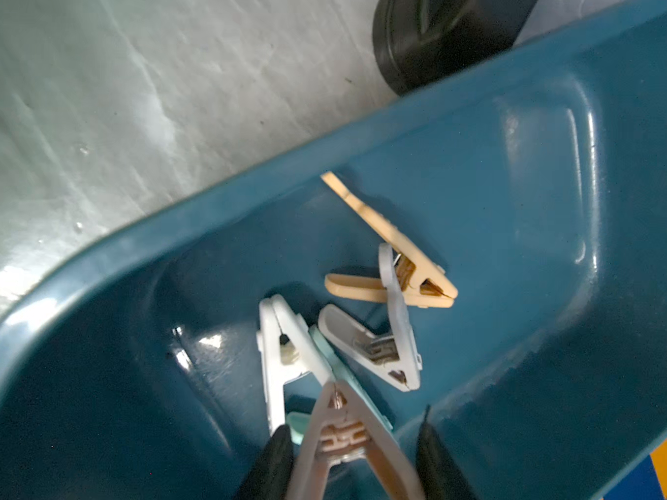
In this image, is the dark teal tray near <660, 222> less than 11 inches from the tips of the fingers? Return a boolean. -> True
